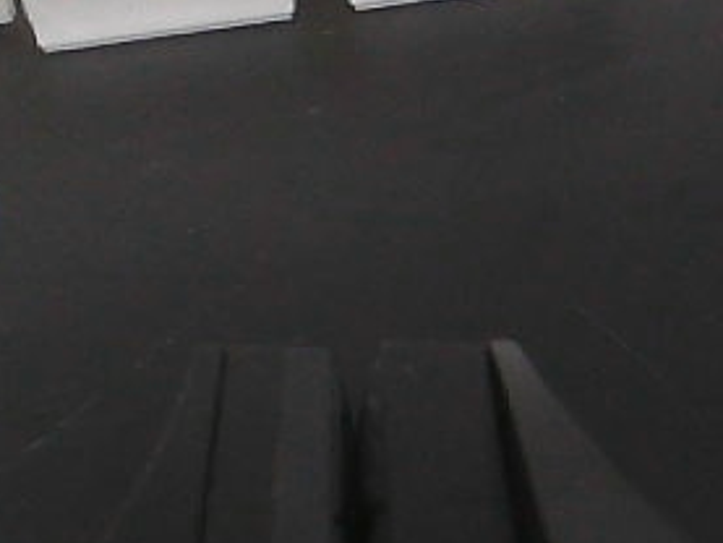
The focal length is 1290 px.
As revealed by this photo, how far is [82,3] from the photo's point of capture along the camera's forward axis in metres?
0.594

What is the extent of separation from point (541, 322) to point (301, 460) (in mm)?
303

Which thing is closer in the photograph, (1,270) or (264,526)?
(264,526)

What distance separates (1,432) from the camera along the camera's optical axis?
38.9cm

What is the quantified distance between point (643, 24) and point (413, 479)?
47.8 cm

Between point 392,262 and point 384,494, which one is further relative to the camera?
point 392,262

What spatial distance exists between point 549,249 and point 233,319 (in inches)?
4.10

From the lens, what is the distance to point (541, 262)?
1.367 feet

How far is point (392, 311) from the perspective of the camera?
16.02 inches

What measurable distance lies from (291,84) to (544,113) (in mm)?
115

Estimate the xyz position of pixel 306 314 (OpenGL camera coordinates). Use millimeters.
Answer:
(-17, -13, -412)

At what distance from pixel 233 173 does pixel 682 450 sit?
0.708ft

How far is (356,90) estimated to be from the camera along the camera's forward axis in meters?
0.533

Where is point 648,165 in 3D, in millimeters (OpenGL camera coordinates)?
(101, 37, -453)

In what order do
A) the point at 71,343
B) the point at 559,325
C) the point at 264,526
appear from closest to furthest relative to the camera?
1. the point at 264,526
2. the point at 559,325
3. the point at 71,343

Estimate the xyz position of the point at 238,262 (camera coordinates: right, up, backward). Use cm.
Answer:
(-4.1, 0.3, -44.1)

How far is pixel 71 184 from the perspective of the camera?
504 mm

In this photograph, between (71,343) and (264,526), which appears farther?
(71,343)

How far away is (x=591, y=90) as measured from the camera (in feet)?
1.652

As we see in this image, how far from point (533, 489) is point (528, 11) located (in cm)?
49.9

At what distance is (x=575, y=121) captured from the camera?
48.5 centimetres

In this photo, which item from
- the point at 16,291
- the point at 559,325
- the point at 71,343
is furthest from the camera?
the point at 16,291

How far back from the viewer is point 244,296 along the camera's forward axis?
16.74 inches
